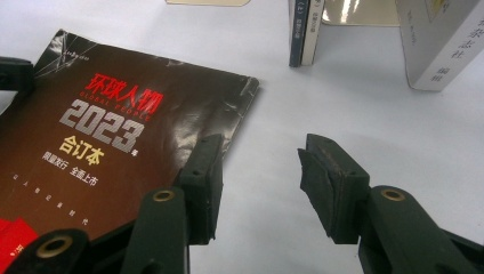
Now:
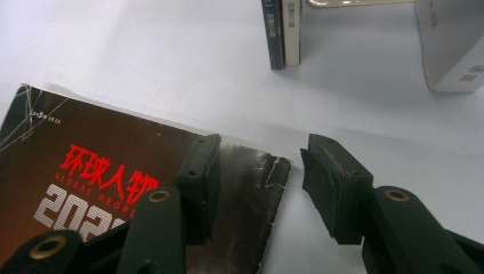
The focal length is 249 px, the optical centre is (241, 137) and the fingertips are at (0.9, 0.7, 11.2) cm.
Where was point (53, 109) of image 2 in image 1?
[84, 50]
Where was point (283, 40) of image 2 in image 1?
[304, 42]
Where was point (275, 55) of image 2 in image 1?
[295, 53]
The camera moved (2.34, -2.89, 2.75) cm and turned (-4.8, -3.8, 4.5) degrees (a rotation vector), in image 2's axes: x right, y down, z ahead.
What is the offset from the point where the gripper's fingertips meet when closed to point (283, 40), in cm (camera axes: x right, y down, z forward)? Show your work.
Same point in image 1: (304, 42)
Lens distortion: small
Without the rotation = (304, 42) rotated by (4.8, 3.8, -4.5) degrees = (316, 10)
Parallax in x = 316 − 283 = 33 px
Pixels from centre = 316 − 241 = 75 px
Depth = (focal length × move right − pixels from centre × move ahead) ÷ parallax = (249 × 2.34 − 75 × 2.75) ÷ 33 = (582.66 − 206.25) ÷ 33 = 376.41 ÷ 33 = 11.4 cm
Right of the camera = (x − centre x) × depth ÷ focal length = (283 − 241) × 11.4 ÷ 249 = 1.9 cm
Down from the camera = (y − centre y) × depth ÷ focal length = (40 − 137) × 11.4 ÷ 249 = -4.4 cm
From the fingertips = (right, down, depth) − fingertips = (1.9, -4.4, 11.4) − (0.9, 0.7, 11.2) = (1.0, -5.1, 0.2) cm
Between the fingers? no
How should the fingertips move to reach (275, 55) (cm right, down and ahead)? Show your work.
Same point in image 1: (295, 53)
Lens distortion: small
Without the rotation = (295, 53) rotated by (4.8, 3.8, -4.5) degrees = (307, 23)
Parallax in x = 307 − 275 = 32 px
Pixels from centre = 307 − 241 = 66 px
Depth = (focal length × move right − pixels from centre × move ahead) ÷ parallax = (249 × 2.34 − 66 × 2.75) ÷ 32 = (582.66 − 181.5) ÷ 32 = 401.16 ÷ 32 = 12.5 cm
Right of the camera = (x − centre x) × depth ÷ focal length = (275 − 241) × 12.5 ÷ 249 = 1.7 cm
Down from the camera = (y − centre y) × depth ÷ focal length = (55 − 137) × 12.5 ÷ 249 = -4.1 cm
From the fingertips = (right, down, depth) − fingertips = (1.7, -4.1, 12.5) − (0.9, 0.7, 11.2) = (0.8, -4.8, 1.3) cm
Between the fingers? no
